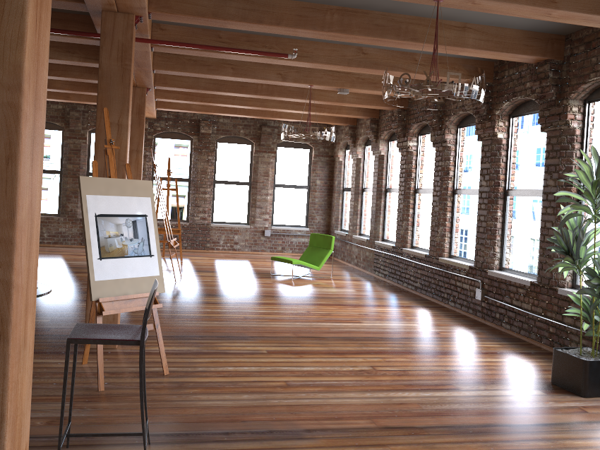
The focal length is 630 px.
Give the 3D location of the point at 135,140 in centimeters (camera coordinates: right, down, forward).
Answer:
(-264, -136, 997)

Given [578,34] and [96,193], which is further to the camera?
[578,34]

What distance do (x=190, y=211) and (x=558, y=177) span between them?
32.6 ft

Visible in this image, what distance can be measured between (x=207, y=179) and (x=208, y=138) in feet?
3.17

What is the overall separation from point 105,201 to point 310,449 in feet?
8.11

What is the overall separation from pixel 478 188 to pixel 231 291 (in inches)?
154

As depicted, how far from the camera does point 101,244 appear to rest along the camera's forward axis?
15.8 feet

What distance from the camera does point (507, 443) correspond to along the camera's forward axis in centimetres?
406

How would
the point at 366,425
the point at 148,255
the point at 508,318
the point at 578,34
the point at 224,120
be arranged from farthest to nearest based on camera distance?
the point at 224,120
the point at 508,318
the point at 578,34
the point at 148,255
the point at 366,425

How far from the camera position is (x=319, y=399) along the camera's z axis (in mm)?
4723

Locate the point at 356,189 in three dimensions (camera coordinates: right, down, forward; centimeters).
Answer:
(126, -78, 1384)

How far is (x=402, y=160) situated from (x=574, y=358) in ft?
20.9

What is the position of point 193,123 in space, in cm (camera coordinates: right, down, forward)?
(-255, -241, 1485)

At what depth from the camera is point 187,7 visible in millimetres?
5772

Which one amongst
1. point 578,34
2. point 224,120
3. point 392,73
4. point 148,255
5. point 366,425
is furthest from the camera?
point 224,120

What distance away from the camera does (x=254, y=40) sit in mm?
7377

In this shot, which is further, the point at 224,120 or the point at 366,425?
the point at 224,120

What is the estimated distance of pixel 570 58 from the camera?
653cm

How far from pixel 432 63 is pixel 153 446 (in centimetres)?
319

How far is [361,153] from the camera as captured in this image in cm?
1374

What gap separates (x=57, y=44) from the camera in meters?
8.28

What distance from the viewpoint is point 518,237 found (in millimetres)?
7750
